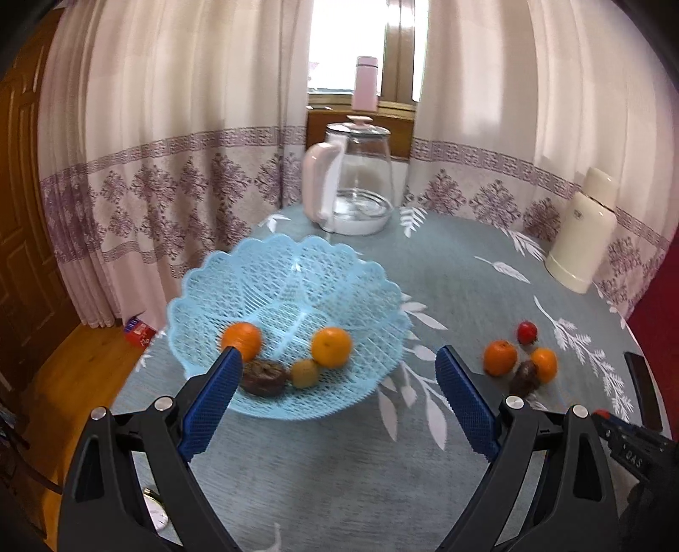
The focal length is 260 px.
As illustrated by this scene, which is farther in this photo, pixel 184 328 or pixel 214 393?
pixel 184 328

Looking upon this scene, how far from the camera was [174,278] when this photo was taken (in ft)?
2.51

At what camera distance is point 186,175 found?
0.63 metres

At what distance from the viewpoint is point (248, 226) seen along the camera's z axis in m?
0.69

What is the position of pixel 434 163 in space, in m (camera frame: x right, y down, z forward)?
(0.226, -0.266, 0.537)

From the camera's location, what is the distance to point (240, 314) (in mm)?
271

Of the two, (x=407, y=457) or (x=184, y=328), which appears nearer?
(x=407, y=457)

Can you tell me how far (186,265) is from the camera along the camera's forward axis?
0.76m

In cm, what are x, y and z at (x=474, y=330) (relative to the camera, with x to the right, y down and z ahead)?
(16.6, 6.4, 28.1)

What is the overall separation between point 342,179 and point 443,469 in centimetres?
42.9

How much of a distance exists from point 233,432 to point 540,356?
0.31 meters

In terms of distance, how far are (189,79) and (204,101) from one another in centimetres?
9.9

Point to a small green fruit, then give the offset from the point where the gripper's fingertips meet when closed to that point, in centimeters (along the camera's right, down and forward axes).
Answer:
(304, 373), offset (-2.6, 4.3, 7.4)

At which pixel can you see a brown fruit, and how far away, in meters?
(264, 376), 0.190 meters

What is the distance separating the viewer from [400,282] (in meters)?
0.35

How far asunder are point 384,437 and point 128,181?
40.26 inches

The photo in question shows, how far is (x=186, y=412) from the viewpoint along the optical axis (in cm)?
6.4

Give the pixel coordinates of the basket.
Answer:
[289,272]

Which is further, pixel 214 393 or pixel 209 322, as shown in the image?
pixel 209 322

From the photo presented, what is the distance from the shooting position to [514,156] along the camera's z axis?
1.567 feet
